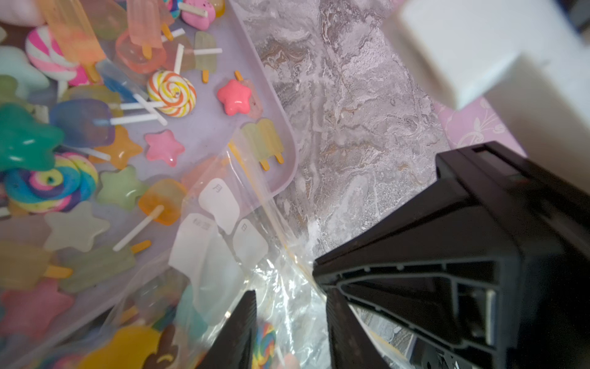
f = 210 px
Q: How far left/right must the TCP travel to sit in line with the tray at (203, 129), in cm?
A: It comes to 6.0 cm left.
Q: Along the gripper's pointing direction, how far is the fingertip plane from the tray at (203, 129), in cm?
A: 7.8 cm from the fingertips.
